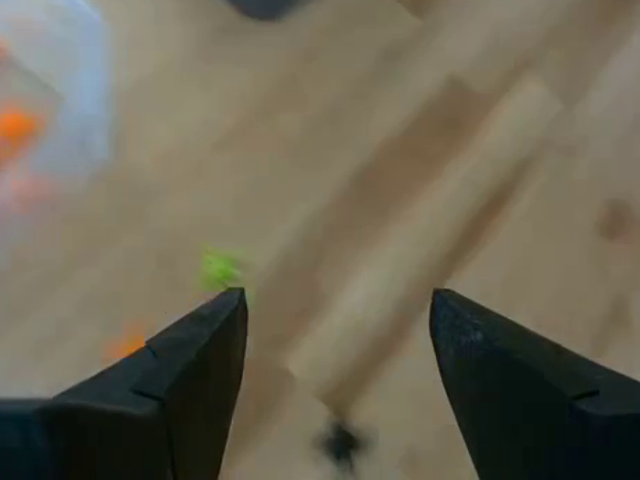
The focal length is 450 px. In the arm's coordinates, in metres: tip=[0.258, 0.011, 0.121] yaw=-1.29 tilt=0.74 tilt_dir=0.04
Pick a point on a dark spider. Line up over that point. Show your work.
Dark spider: pixel (339, 443)
Going straight down, the gripper lands at: (269, 364)
Offset right in the picture ~ 0.037 m
Offset up in the picture ~ -0.039 m
Picture right, in the arm's axes = (cos(yaw), sin(yaw)) = (cos(-1.29), sin(-1.29)) = (0.277, -0.961)
Picture up, in the arm's axes = (-sin(yaw), cos(yaw)) = (0.961, 0.277)
Move = offset right * picture right + offset up * picture up = 0.037 * (0.277, -0.961) + (-0.039) * (0.961, 0.277) = (-0.027, -0.046) m
Goal = tip + move = (0.258, 0.011) + (-0.027, -0.046) = (0.231, -0.035) m
Length of the move = sqrt((-0.027)**2 + (-0.046)**2) = 0.053 m
Lined up to begin with (within 0.02 m)? 0.053 >= 0.02, so no
